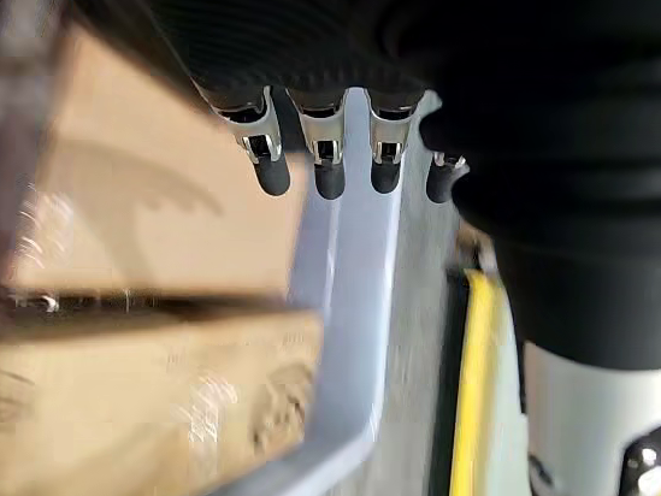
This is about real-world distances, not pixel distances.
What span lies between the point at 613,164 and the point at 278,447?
0.333 metres

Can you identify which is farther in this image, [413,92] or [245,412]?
[245,412]

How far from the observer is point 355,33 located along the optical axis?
7.0 centimetres

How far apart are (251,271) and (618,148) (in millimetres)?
268

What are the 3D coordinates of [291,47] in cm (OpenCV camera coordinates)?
(-0.8, -4.1, 8.1)

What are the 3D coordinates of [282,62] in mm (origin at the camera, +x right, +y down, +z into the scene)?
(-10, -40, 86)

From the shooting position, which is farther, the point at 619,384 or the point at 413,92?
the point at 413,92

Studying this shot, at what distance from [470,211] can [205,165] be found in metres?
0.211

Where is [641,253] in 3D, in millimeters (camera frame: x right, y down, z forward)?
(40, 1, 46)

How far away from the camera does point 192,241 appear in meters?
0.247

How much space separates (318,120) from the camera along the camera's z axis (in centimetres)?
14.2

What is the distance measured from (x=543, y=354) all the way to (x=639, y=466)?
0.074 ft

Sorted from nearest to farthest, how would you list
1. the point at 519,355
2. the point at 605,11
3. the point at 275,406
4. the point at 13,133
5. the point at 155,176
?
the point at 605,11 → the point at 519,355 → the point at 13,133 → the point at 155,176 → the point at 275,406

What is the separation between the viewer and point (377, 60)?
7.5 centimetres

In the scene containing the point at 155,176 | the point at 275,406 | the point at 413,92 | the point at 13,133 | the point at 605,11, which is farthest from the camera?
the point at 275,406

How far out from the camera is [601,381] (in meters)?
0.055

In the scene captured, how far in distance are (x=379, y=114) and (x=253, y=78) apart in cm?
5.8

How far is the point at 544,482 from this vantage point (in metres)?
0.066

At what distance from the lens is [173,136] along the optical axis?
0.733 ft

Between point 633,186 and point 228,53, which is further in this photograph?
point 228,53

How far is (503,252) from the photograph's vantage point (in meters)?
0.062

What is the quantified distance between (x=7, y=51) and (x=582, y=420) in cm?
22.8

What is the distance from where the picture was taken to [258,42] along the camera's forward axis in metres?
0.082
